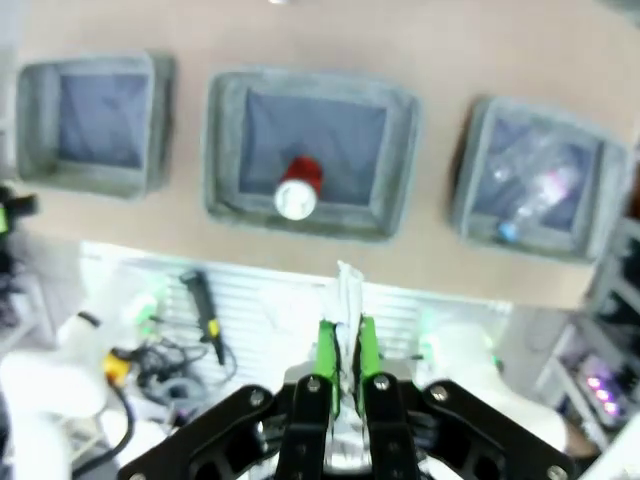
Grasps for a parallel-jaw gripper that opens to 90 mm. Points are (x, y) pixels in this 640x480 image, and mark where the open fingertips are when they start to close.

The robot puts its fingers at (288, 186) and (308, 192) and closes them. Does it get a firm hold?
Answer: No

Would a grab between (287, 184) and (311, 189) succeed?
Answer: No

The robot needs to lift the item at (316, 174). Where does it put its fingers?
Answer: [[272, 179], [323, 201]]

